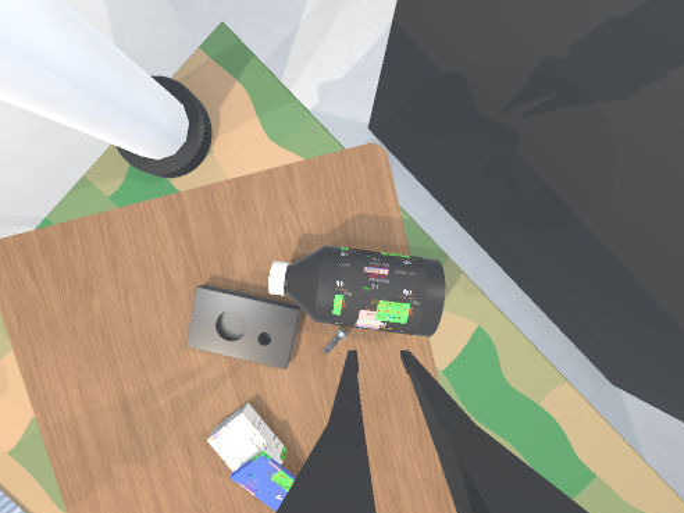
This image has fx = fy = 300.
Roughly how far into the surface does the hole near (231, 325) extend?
0.8 cm
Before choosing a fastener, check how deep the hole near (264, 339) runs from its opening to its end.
1.4 cm
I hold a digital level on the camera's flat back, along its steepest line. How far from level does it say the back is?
3°
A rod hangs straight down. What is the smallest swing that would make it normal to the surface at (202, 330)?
0°
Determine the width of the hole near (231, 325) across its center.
3.1 cm
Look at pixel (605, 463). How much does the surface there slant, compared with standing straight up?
90°
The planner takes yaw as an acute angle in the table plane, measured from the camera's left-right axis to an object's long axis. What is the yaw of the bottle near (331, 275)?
7°
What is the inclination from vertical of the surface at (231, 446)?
90°
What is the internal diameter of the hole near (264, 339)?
1.4 cm
